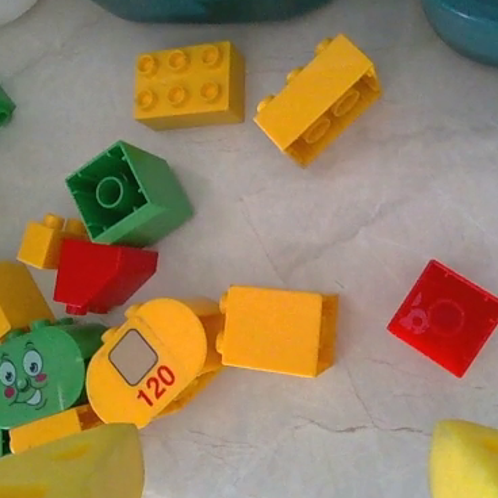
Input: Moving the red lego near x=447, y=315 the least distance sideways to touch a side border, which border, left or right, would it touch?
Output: right
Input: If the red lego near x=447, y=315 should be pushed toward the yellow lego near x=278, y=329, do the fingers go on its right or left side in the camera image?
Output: right
